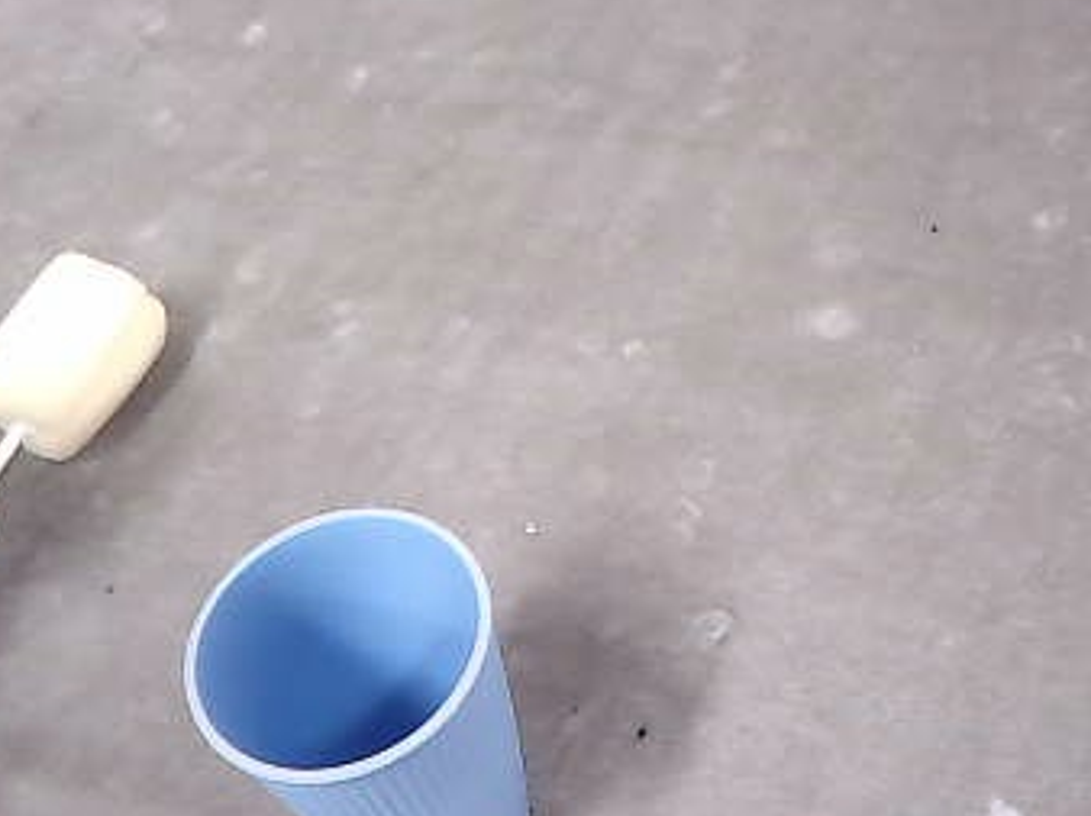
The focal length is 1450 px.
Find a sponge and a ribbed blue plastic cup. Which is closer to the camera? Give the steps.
Sponge: at (75, 343), depth: about 56.2 cm
Ribbed blue plastic cup: at (350, 688), depth: about 43.5 cm
Comparison: 43.5 < 56.2
Closer to the camera: ribbed blue plastic cup
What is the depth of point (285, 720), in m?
0.411
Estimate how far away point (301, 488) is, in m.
0.552
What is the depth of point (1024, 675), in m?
0.436
